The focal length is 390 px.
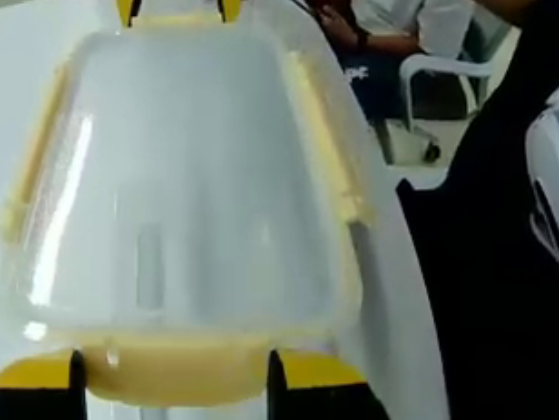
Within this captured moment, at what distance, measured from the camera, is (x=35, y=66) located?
1.437 ft

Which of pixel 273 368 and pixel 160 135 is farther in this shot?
pixel 160 135

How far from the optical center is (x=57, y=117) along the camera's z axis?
17.2cm

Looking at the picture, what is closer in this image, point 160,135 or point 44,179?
point 44,179

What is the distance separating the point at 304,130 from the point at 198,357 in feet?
0.396

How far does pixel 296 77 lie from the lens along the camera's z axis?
20.6 cm

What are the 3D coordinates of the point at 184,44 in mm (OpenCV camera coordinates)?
(-56, -104, 219)

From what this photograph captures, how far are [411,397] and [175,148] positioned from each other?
10.91 inches

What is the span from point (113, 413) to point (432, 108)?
1.063 metres

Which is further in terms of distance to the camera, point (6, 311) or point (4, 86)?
point (4, 86)

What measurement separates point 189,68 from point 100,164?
0.278ft

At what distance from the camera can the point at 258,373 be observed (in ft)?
0.378

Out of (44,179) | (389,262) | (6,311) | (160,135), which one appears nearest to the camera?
(44,179)

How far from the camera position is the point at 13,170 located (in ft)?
1.128

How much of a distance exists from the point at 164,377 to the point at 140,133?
0.123m

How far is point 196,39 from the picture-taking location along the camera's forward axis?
0.729 ft

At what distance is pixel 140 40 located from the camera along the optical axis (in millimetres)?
215

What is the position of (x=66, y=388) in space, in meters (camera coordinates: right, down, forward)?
(-0.050, 0.047, 0.078)

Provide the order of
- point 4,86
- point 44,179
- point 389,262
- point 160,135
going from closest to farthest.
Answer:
point 44,179
point 160,135
point 389,262
point 4,86

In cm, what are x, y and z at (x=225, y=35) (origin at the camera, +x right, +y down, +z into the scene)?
(-3.0, -11.2, 22.7)

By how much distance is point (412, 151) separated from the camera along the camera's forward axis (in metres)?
1.470

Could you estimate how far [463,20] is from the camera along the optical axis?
80.7cm
